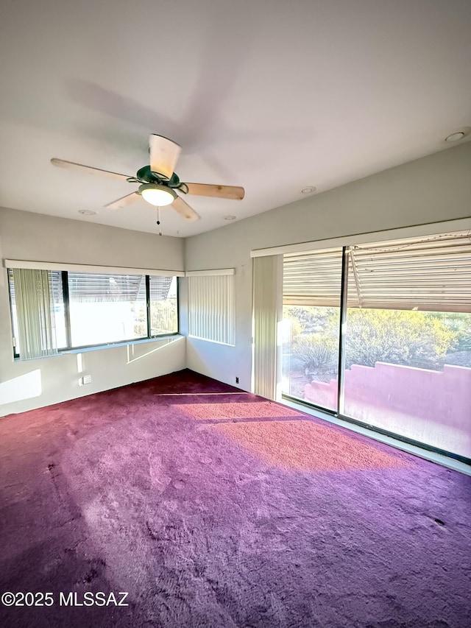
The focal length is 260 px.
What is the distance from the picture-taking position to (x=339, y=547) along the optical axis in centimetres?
164

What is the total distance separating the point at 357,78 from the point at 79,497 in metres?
3.31

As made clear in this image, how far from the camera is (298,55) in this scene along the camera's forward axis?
1220 millimetres

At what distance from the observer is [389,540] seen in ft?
5.51

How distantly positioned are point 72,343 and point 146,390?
1.30 metres

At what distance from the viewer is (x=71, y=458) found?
2.49 metres

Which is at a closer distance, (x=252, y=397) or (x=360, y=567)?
(x=360, y=567)

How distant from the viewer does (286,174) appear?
2.40 m

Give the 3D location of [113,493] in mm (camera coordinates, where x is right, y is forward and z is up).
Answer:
(-967, 2061, -1426)

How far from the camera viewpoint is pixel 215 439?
2787 millimetres

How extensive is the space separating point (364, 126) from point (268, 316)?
228cm

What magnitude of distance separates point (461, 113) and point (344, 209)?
116 cm

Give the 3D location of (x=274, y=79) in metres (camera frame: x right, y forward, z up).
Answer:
(0.20, 1.34, 1.21)

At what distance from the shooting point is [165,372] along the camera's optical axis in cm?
483

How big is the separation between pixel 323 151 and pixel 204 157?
92 centimetres

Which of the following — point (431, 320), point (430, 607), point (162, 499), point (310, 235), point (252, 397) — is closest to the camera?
point (430, 607)

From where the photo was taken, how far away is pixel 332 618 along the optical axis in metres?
1.29

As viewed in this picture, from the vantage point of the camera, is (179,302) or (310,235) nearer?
(310,235)

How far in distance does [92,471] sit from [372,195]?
3670mm

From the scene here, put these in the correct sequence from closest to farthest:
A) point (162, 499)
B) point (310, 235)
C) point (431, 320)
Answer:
point (162, 499), point (431, 320), point (310, 235)

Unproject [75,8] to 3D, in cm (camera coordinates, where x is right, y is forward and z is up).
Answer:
(-61, 99, 116)

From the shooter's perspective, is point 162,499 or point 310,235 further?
point 310,235

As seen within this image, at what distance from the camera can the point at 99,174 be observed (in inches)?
67.7
